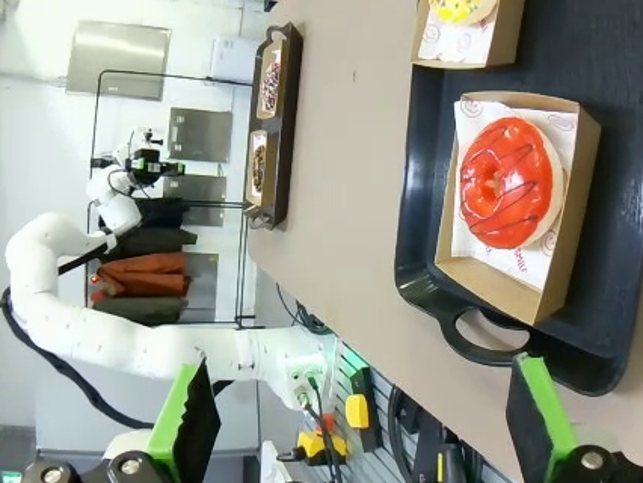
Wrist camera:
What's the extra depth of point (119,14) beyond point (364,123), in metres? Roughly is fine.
Roughly 3.2 m.
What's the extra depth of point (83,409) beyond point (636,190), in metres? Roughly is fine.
Roughly 4.0 m.
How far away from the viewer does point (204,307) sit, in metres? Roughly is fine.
About 4.6 m.
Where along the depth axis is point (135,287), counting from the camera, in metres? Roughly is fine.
Depth: 4.3 m.
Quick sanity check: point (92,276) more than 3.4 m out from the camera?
Yes
